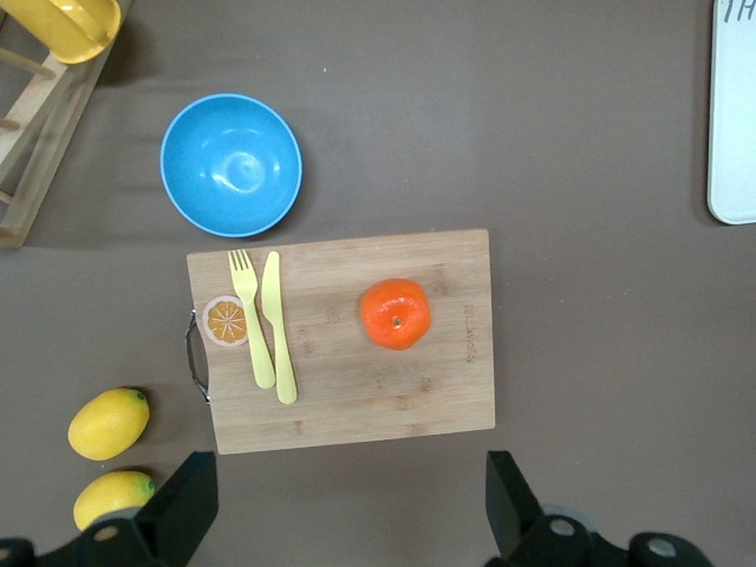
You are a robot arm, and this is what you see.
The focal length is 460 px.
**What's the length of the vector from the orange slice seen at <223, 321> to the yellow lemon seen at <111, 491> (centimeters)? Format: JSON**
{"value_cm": 22.5}

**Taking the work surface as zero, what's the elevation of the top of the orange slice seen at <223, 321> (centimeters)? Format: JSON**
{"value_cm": 1.9}

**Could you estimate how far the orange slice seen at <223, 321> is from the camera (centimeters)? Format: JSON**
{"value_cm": 50.0}

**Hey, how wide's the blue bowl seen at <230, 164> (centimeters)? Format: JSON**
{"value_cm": 13.3}

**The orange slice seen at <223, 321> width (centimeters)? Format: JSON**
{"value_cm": 4.5}

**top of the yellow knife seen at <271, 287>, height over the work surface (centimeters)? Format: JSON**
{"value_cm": 1.8}

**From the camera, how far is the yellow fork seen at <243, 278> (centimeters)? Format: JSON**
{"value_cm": 49.2}

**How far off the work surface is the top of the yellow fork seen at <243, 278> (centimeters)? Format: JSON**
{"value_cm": 2.1}

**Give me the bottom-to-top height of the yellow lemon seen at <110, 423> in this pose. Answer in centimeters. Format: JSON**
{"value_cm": 5.6}

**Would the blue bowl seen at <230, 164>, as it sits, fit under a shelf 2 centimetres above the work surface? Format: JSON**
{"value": false}

